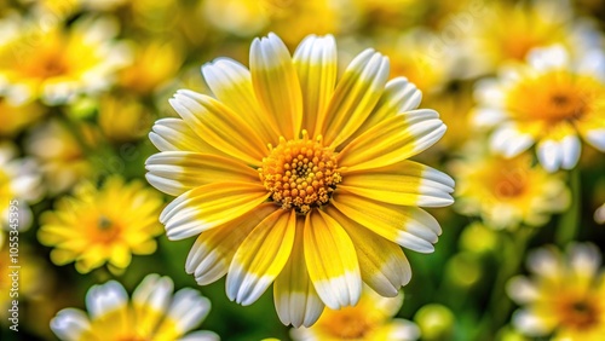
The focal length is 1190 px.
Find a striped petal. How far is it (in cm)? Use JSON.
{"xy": [391, 221], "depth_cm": 16.0}
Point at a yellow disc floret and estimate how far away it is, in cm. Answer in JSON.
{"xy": [300, 173], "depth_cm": 16.7}
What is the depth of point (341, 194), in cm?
16.6
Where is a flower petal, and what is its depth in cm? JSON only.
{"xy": [194, 171], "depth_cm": 16.3}
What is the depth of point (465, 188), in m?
0.213
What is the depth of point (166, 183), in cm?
16.2
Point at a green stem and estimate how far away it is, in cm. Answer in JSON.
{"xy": [571, 213], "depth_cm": 21.5}
